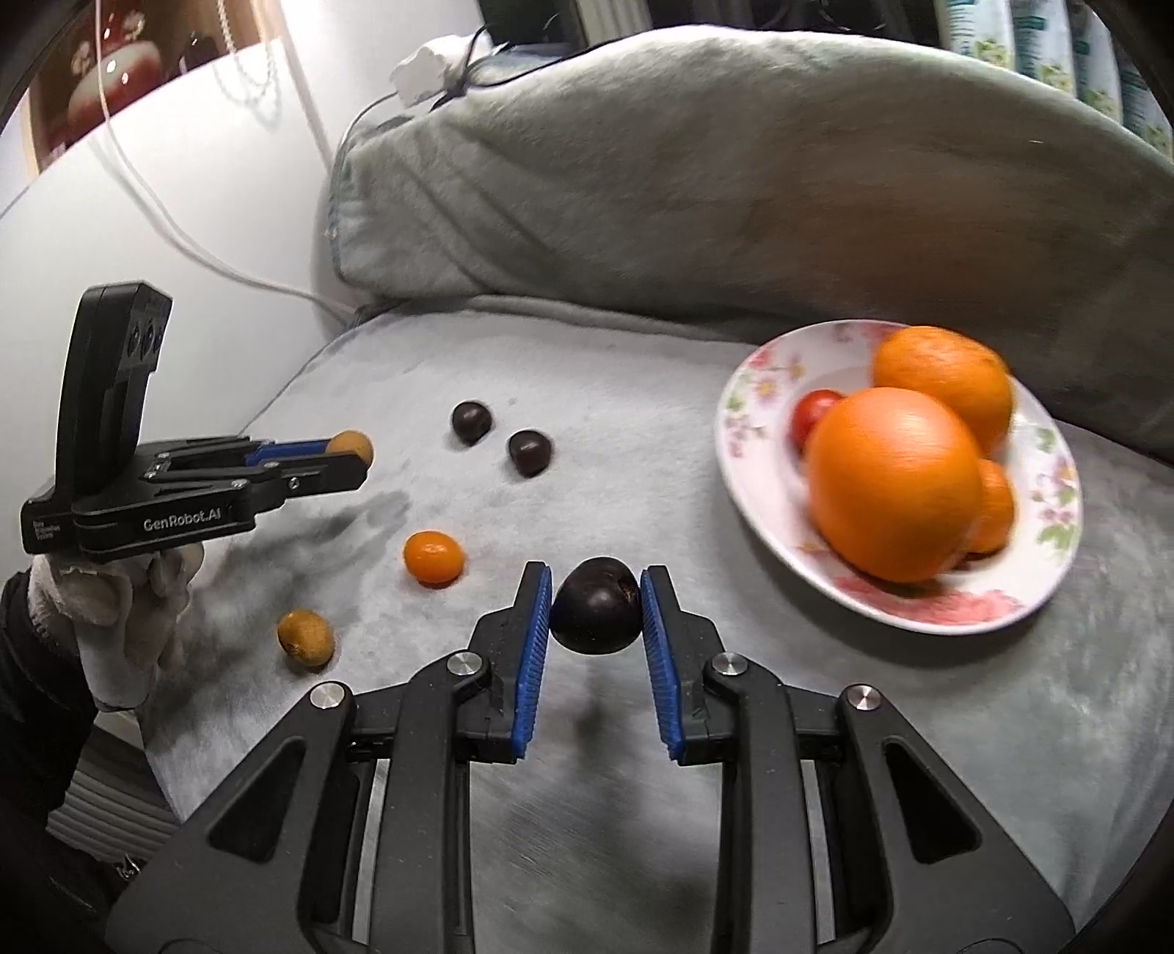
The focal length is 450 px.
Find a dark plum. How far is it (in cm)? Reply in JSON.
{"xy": [596, 606], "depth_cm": 10.6}
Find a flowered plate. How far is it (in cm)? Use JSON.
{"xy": [756, 382], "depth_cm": 20.0}
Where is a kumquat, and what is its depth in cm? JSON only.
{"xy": [434, 556], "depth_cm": 18.6}
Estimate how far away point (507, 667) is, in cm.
7.7
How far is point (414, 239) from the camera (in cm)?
36.9
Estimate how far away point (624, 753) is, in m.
0.126
